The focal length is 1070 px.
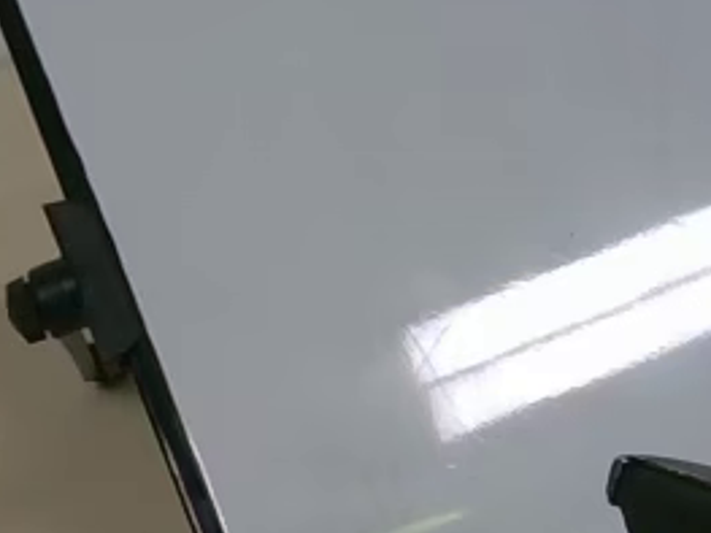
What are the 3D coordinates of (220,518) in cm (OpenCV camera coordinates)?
(-2.6, 4.9, 20.3)

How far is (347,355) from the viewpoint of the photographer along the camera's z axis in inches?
8.50

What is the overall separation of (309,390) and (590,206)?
0.067m

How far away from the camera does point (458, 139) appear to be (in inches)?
9.09

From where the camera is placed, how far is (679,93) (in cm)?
23.5

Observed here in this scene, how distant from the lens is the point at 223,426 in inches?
8.27

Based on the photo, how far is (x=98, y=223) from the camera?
0.213 meters

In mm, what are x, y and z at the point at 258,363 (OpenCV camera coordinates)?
(-20, 20, 215)

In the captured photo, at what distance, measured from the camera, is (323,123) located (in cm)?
22.9

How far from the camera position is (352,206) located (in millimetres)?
225

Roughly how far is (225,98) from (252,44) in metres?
0.013

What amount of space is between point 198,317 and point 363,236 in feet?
0.122

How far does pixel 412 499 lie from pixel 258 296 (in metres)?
0.051

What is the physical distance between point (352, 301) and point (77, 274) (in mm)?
56

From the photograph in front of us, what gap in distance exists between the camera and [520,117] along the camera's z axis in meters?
0.233

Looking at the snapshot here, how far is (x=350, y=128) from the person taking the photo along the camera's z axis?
230mm

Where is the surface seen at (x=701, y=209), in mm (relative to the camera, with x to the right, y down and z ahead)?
(66, -10, 225)

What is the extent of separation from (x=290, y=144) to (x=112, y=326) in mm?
53
